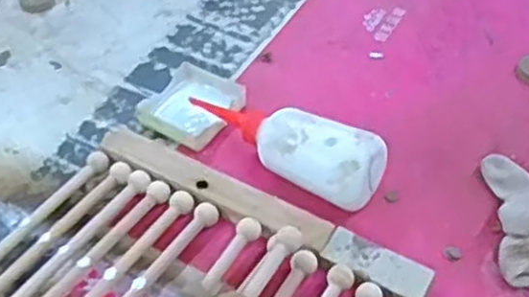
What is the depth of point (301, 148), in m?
0.563
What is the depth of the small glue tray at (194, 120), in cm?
64.6
